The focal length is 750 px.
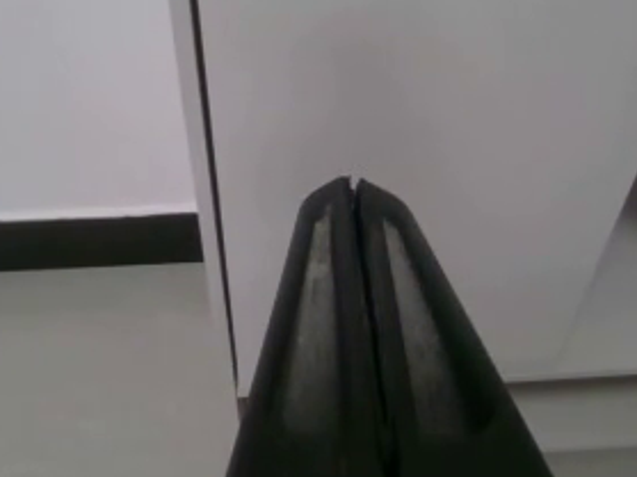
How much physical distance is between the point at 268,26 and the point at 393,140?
0.089m

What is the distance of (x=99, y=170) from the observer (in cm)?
66.3

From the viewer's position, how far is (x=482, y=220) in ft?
1.365

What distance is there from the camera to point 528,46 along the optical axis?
1.104 ft

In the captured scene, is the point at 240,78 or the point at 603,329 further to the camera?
the point at 603,329

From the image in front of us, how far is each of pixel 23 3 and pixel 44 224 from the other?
0.723 feet

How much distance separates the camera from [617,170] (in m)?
0.398

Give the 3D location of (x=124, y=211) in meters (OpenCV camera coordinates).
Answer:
(-0.185, -0.026, 0.695)

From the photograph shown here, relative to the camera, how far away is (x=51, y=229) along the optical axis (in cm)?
69.7

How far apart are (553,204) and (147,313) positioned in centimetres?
42.8

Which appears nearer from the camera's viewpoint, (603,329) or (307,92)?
(307,92)

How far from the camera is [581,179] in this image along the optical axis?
40.0 centimetres

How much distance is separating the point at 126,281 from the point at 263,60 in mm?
455

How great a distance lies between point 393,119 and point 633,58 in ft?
0.372

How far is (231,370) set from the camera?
0.494 metres

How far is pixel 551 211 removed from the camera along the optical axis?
41.6 centimetres

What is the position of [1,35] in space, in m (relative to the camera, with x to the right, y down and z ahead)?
(-0.249, -0.159, 0.566)

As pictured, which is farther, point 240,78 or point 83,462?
point 83,462

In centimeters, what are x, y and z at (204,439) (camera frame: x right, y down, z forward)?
(-10.0, 17.3, 63.8)

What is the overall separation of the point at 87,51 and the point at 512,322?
38.2 centimetres

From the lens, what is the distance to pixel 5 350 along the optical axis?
26.80 inches
